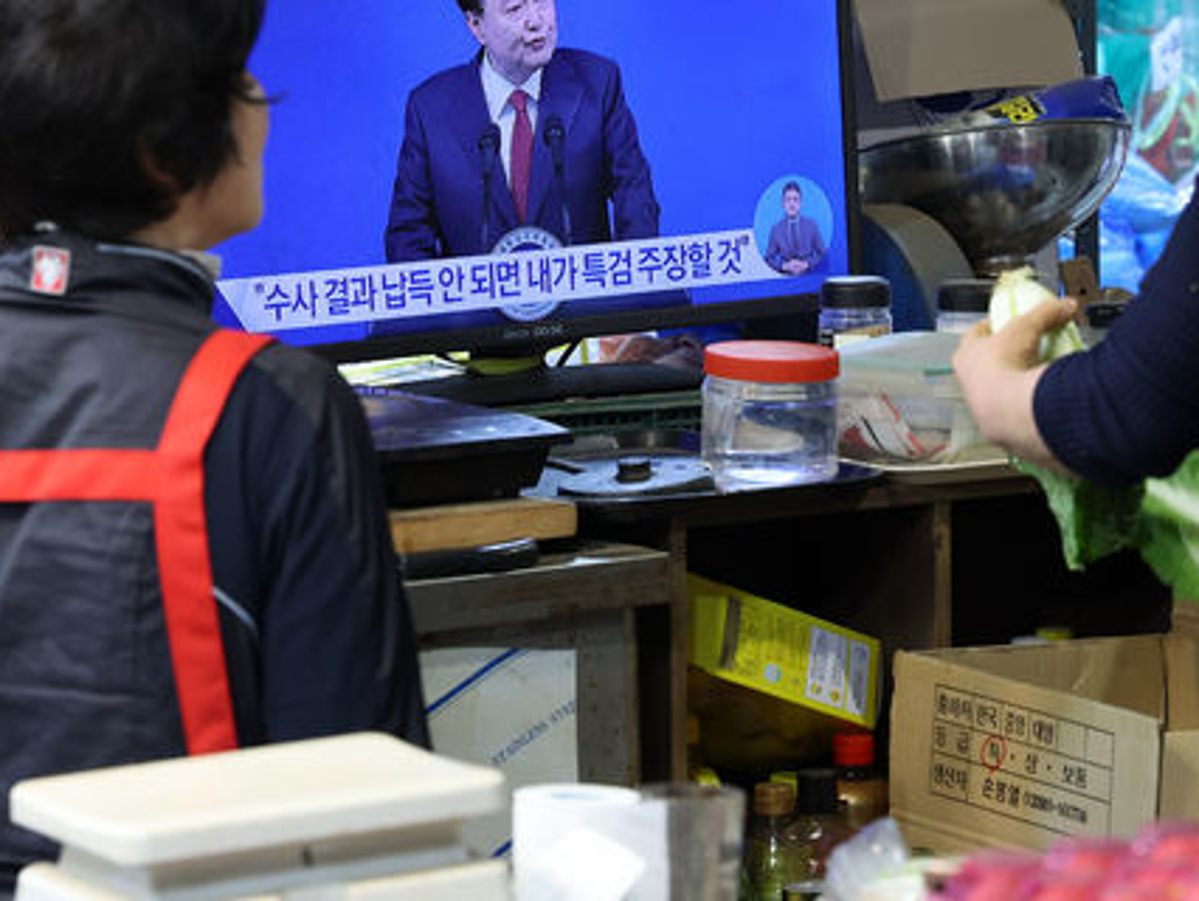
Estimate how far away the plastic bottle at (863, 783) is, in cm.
594.9
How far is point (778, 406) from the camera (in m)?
5.930
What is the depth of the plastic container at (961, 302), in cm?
640.4
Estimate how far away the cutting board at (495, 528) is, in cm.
535.9
